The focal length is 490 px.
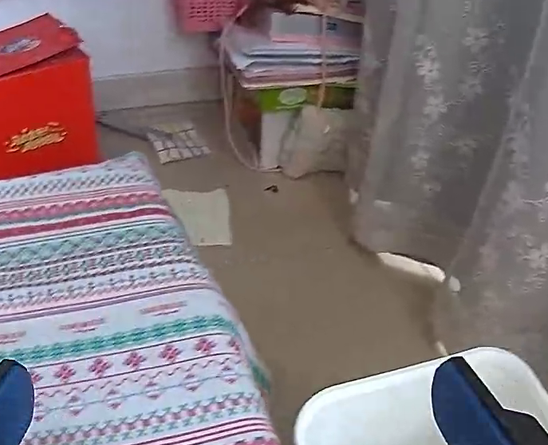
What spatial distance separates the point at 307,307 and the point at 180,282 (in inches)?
15.14

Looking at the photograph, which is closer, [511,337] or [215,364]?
[215,364]

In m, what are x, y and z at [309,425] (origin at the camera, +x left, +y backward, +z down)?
(-0.028, -0.342, 0.149)

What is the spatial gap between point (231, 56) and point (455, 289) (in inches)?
23.40

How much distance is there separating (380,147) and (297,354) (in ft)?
1.140

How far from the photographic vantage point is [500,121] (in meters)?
0.635

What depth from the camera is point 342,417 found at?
376 millimetres

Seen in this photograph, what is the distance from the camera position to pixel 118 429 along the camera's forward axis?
1.040 feet

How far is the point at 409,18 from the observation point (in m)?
0.639

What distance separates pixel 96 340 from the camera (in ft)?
1.237

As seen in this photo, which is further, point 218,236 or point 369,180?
point 218,236

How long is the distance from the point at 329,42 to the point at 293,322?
1.763 feet

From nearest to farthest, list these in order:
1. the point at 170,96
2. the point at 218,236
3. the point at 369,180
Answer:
the point at 369,180 → the point at 218,236 → the point at 170,96

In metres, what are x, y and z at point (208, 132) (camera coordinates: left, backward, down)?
(0.159, -1.191, -0.221)

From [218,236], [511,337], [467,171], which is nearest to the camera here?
[511,337]

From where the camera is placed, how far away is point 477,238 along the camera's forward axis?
597mm

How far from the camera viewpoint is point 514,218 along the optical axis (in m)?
0.521

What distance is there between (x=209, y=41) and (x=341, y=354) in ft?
2.957

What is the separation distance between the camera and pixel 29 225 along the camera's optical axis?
47.4 centimetres

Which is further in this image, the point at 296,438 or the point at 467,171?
the point at 467,171

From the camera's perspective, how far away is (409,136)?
721mm

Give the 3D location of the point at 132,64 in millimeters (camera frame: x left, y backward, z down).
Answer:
(370, -1218, -418)

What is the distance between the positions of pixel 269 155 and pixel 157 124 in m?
0.337
